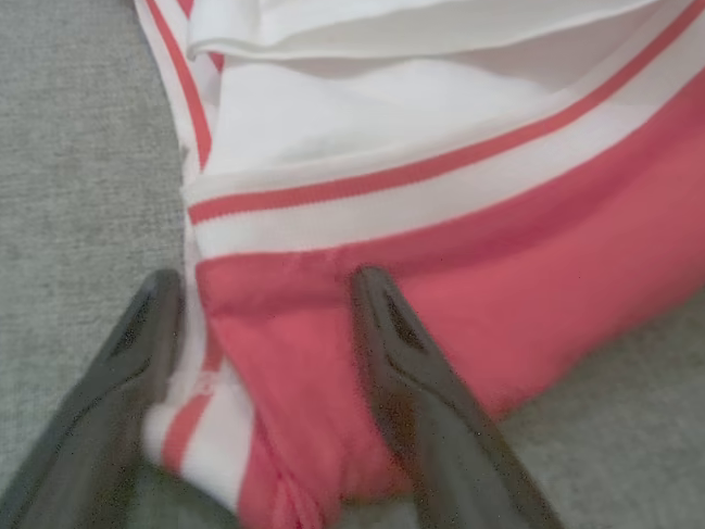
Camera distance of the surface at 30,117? 114 millimeters
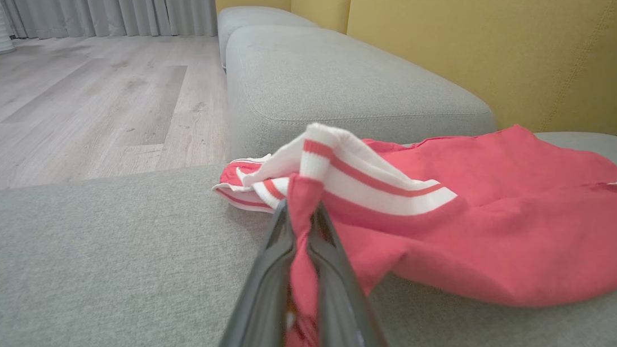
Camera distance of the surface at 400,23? 995 millimeters
